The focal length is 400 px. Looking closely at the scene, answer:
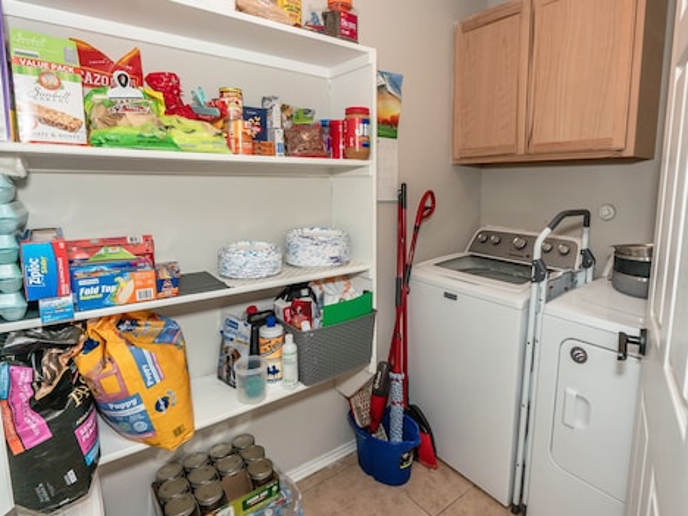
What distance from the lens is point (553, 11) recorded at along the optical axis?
1.67 m

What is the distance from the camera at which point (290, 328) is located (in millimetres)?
1528

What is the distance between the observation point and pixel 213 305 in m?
1.60

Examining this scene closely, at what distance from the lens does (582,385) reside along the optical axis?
1.41 m

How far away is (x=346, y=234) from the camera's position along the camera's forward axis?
1624mm

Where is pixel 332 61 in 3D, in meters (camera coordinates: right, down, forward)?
(-0.04, -0.81, 1.61)

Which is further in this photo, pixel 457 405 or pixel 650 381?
pixel 457 405

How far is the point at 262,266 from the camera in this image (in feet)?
4.62

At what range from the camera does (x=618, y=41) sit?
4.90 feet

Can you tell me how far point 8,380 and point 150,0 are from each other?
3.29 feet

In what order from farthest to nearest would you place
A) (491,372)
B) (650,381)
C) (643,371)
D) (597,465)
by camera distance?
(491,372), (597,465), (643,371), (650,381)

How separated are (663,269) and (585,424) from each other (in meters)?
0.79

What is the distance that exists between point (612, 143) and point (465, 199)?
91 centimetres

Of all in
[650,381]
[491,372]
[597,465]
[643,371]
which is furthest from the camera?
[491,372]

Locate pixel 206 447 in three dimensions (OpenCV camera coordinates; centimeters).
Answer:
(-54, 76, 169)

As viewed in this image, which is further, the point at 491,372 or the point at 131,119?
the point at 491,372

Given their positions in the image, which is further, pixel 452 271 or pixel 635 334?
pixel 452 271

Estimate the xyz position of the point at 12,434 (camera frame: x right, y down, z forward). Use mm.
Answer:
(-697, 371, 928)

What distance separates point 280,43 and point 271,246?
728mm

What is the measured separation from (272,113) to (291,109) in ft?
0.57

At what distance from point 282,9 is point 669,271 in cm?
135

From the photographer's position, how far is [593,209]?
6.46 ft

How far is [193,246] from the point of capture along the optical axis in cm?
152
